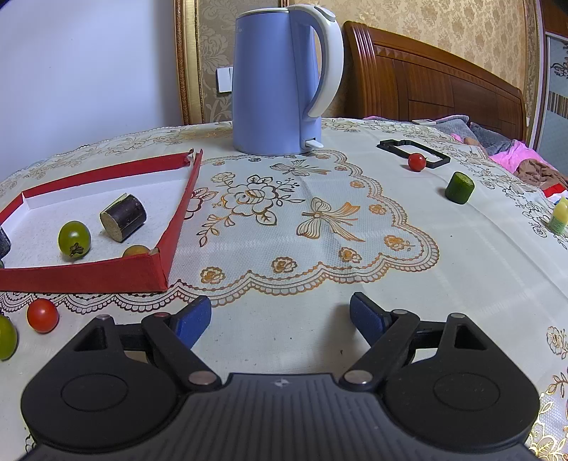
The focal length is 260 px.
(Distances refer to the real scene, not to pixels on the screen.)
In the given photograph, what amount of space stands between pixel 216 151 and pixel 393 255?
1.043 ft

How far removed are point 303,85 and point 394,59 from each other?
853 mm

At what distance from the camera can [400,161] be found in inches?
14.41

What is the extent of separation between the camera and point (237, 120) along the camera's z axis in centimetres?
37.9

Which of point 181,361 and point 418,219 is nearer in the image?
point 181,361

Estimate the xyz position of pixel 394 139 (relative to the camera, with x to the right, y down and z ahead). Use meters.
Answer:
(0.225, -0.191, 0.464)

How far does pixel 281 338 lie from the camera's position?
5.59 inches

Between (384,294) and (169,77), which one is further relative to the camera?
(169,77)

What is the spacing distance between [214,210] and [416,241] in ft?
0.624

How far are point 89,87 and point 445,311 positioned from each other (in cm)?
111.1

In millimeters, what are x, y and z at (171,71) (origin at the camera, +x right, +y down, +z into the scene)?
(-381, -582, 748)

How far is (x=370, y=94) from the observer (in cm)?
86.1

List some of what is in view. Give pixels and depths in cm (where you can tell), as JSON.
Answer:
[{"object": "tray", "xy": [85, 276], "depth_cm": 14.8}, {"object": "wooden headboard", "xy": [426, 81], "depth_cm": 91.9}, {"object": "green tomato", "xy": [7, 337]}, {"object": "blue kettle", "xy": [279, 77], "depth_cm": 31.7}]

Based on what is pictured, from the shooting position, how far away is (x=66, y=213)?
25.8cm

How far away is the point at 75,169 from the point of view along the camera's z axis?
40.1 centimetres

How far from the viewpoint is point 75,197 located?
28.6cm

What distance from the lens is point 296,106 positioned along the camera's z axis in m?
0.341

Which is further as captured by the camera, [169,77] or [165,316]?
[169,77]
